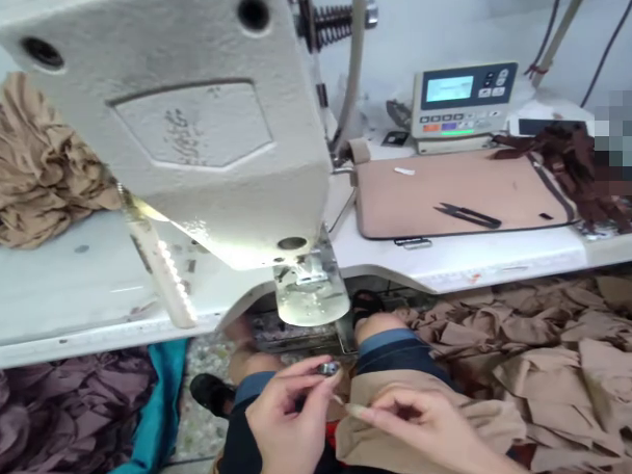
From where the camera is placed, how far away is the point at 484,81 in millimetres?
564

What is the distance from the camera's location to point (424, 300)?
1.23 m

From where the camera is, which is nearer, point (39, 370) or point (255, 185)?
point (255, 185)

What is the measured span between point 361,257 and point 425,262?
0.09 metres

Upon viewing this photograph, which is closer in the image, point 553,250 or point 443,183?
point 553,250

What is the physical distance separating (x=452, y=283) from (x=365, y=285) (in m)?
0.78

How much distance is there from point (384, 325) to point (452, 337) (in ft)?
1.50

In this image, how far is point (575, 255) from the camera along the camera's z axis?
1.449 ft

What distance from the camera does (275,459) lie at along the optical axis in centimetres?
26.7

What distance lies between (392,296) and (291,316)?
90.5cm

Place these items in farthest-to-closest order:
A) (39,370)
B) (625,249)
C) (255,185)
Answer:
1. (39,370)
2. (625,249)
3. (255,185)

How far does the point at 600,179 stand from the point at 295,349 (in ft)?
3.34

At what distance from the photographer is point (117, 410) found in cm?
101.9

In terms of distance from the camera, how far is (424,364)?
19.49 inches

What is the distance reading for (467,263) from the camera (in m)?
0.45

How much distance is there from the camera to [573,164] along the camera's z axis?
0.52 metres

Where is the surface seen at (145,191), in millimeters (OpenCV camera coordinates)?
(-73, -25, 148)

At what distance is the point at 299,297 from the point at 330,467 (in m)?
0.39

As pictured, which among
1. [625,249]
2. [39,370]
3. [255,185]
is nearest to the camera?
[255,185]

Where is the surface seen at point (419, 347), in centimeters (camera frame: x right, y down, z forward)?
(16.8, 23.8, 50.0)

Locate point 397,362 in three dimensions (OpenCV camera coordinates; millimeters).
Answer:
(133, 271, 498)

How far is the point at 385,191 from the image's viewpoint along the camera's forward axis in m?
0.56
